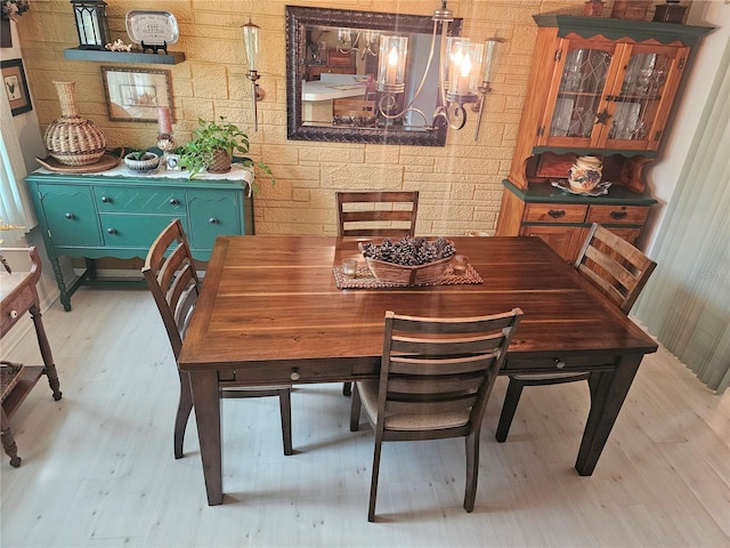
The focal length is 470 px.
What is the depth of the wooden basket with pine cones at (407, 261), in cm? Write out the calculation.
Endpoints: (366, 264), (457, 256)
Actual span ≈ 36.3 cm
Span in pixels = √((457 − 366)² + (264 − 256)²) = 91 px
Distance from the camera = focal length × actual span / span in pixels = 470 × 36.3 / 91 = 187.5 cm
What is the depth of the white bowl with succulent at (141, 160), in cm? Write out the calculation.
Endpoints: (123, 161), (160, 161)
Actual span ≈ 21.4 cm
Span in pixels = 160 − 123 = 37 px
Distance from the camera = focal length × actual span / span in pixels = 470 × 21.4 / 37 = 271.8 cm
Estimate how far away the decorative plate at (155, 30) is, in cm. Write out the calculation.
Endpoints: (125, 27), (178, 29)
Actual span ≈ 30.0 cm
Span in pixels = √((178 − 125)² + (29 − 27)²) = 53 px
Distance from the camera = focal length × actual span / span in pixels = 470 × 30.0 / 53 = 266.0 cm
